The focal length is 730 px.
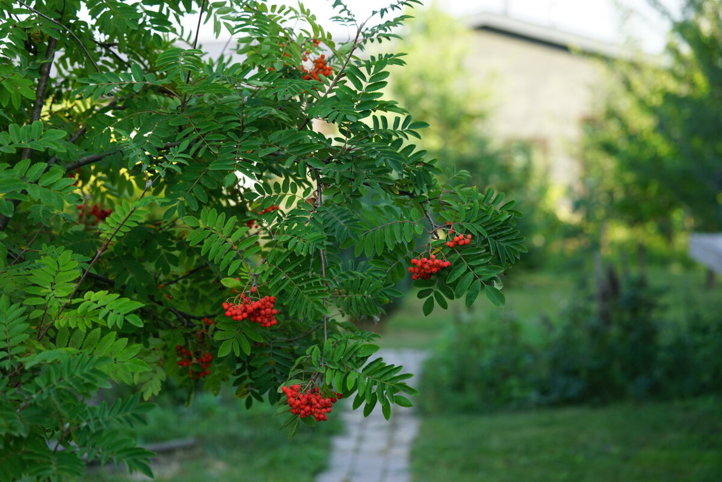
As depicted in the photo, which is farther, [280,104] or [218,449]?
[218,449]

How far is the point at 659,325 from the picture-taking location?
717 cm

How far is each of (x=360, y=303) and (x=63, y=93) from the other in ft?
5.14

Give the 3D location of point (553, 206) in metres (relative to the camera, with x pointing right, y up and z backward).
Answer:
(3.76, 0.68, -14.26)

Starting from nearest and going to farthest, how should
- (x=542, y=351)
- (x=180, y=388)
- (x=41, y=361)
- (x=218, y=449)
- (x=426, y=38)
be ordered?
(x=41, y=361) → (x=180, y=388) → (x=218, y=449) → (x=542, y=351) → (x=426, y=38)

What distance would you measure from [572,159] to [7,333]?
1302cm

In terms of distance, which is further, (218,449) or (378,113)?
(378,113)

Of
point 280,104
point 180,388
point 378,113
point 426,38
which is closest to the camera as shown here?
point 280,104

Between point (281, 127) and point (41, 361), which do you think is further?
point (281, 127)

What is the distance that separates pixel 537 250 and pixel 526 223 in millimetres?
1273

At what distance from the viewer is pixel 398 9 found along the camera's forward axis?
7.12 feet

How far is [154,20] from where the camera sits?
2.28 metres

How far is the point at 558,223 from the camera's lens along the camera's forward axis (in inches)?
355

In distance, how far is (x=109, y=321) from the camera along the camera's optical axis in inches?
70.2

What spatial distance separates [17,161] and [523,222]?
11.1m

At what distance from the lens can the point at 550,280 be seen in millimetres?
14938

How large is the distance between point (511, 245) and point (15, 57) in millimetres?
1503

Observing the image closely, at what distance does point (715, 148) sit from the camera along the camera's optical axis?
7227 mm

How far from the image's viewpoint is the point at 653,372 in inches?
279

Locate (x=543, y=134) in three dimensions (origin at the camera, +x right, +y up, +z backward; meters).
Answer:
(4.21, 2.45, -16.81)

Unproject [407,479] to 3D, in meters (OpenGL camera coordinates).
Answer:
(0.34, -1.78, -5.45)

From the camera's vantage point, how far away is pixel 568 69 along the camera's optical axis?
1736 centimetres

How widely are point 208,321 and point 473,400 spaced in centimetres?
534
